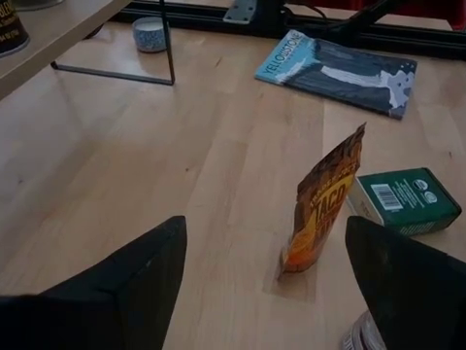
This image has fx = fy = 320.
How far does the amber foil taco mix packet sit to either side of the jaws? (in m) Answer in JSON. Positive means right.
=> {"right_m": 0.044}
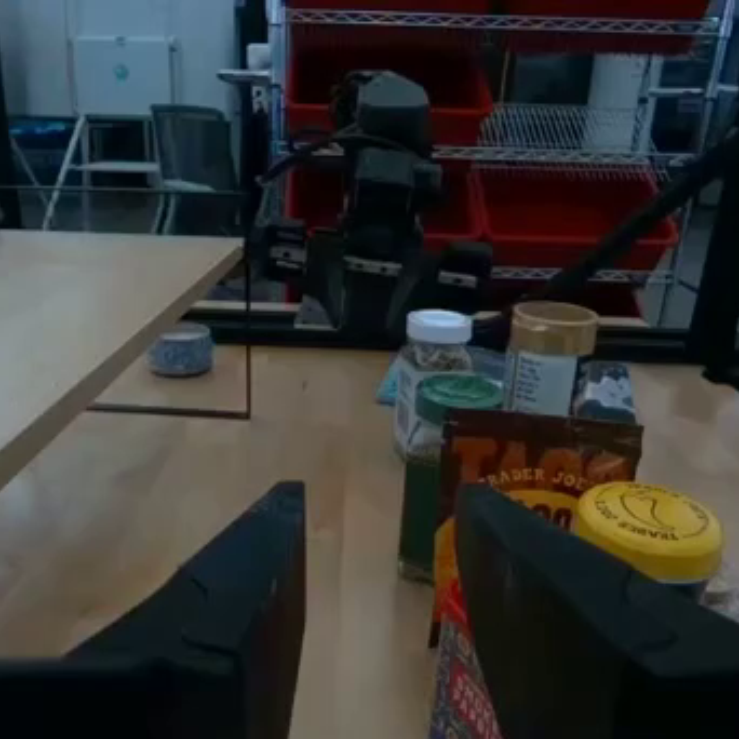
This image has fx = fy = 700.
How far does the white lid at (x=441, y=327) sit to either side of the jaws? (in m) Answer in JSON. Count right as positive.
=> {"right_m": 0.066}
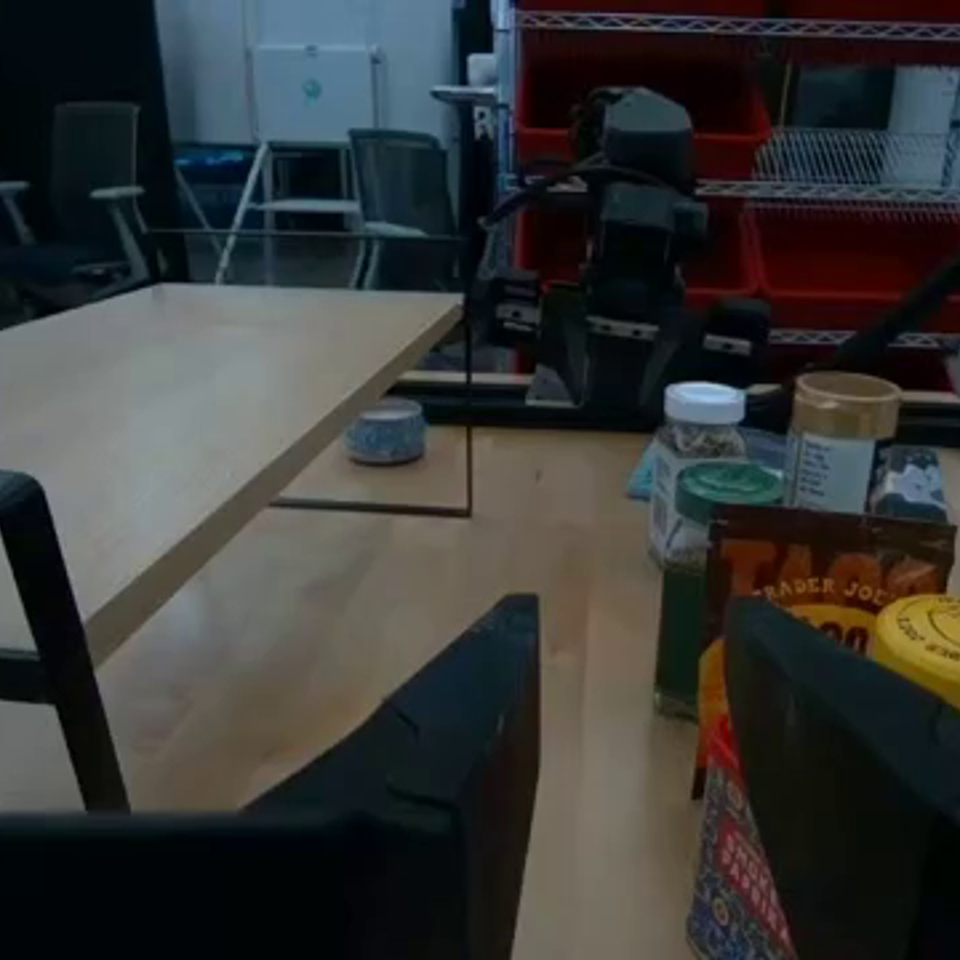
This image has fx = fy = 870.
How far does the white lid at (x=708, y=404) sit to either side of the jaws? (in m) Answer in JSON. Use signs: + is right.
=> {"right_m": 0.066}
